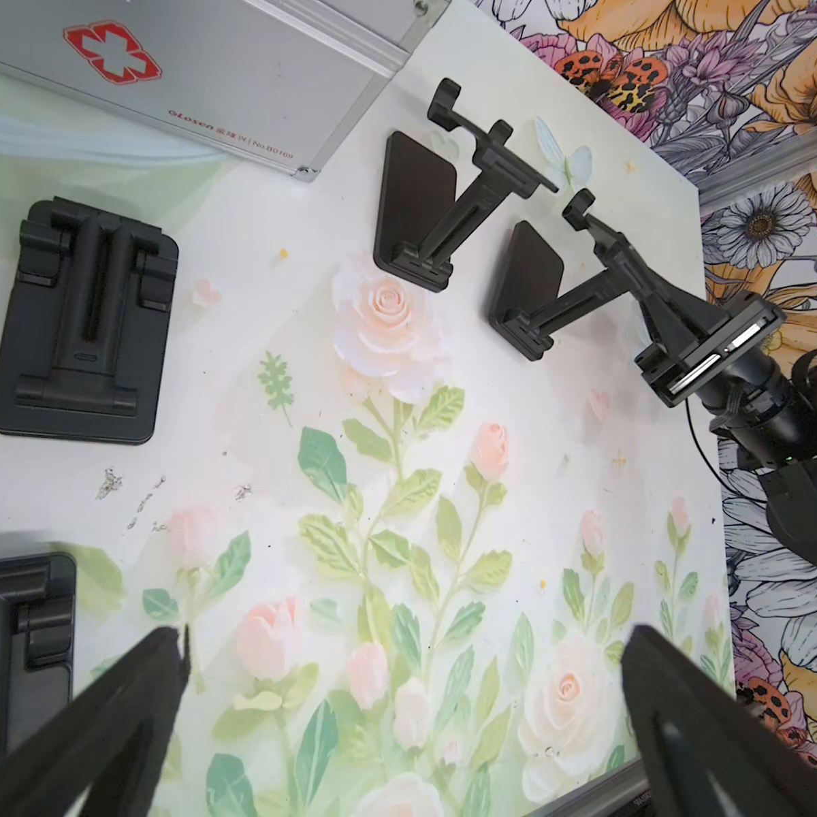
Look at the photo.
Distance from the black plastic phone stand @ (79,364) to the silver first-aid case @ (261,77)? -> The segment joining the silver first-aid case @ (261,77) and the black plastic phone stand @ (79,364) has a length of 16.7 centimetres.
So how long's the black plastic phone stand @ (79,364)? -> The object referred to as the black plastic phone stand @ (79,364) is roughly 10.9 centimetres long.
